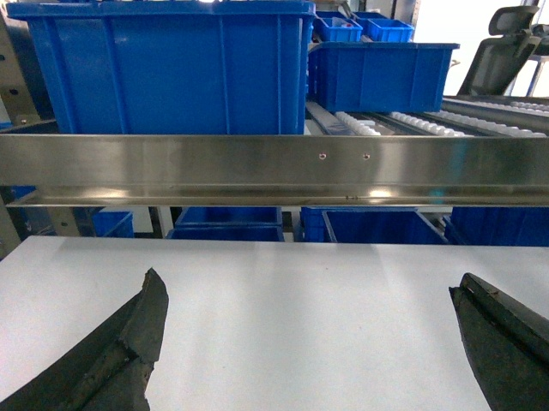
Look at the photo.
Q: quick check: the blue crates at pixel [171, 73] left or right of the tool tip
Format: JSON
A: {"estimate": "left"}
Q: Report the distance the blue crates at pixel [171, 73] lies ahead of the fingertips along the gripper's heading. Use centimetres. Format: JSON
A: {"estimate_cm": 38}
